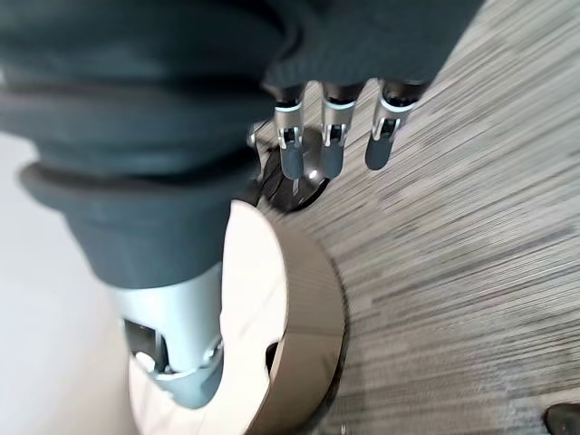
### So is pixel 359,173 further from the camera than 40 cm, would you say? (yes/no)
yes

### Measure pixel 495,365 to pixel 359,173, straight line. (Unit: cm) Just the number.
59.1

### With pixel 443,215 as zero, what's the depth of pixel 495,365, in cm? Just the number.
-14.3

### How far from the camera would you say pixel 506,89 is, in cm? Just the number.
68.8

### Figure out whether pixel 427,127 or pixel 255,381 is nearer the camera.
pixel 255,381

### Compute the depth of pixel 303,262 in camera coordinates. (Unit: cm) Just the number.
70.1

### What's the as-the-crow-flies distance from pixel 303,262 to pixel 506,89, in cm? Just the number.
64.5

